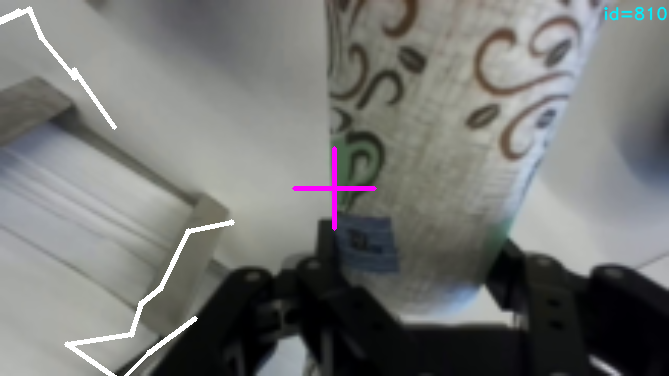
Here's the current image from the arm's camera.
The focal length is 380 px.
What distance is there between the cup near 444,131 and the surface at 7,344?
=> 25.8 centimeters
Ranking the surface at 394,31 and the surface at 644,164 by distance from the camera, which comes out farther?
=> the surface at 644,164
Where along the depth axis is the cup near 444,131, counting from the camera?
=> 9.9 centimeters
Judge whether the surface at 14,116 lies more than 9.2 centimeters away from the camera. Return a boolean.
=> true
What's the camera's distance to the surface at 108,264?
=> 20.6 centimeters
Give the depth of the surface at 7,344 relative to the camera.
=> 21.2 centimeters
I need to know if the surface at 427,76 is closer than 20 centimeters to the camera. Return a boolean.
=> true
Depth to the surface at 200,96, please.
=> 23.5 centimeters
